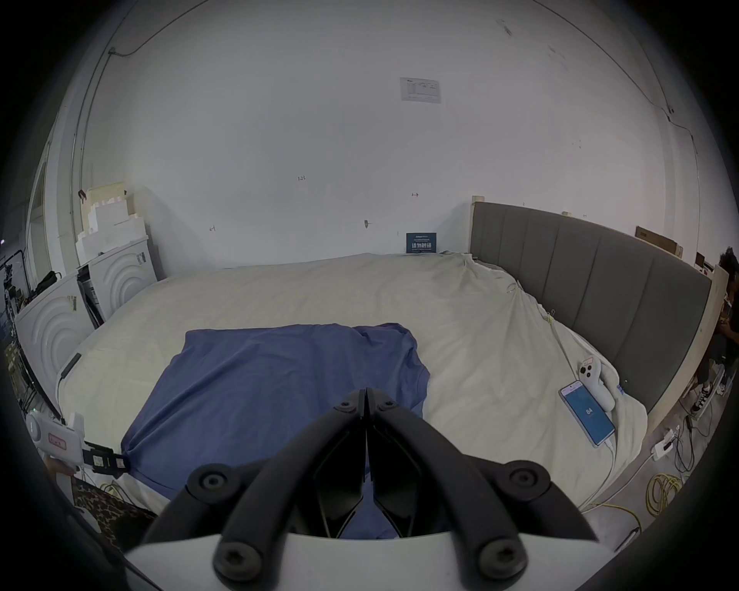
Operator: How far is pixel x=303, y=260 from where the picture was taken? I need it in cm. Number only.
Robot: 124.6
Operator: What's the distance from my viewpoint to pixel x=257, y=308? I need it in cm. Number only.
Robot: 66.4
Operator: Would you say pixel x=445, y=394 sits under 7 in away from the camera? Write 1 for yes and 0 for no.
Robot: 0
